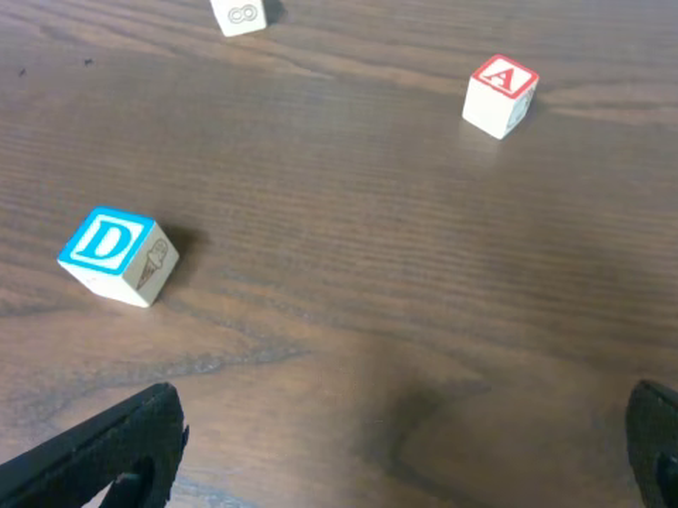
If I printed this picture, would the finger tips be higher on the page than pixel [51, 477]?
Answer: Yes.
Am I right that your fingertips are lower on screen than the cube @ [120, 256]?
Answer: Yes.
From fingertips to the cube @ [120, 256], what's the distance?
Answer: Distance is 15.2 centimetres.
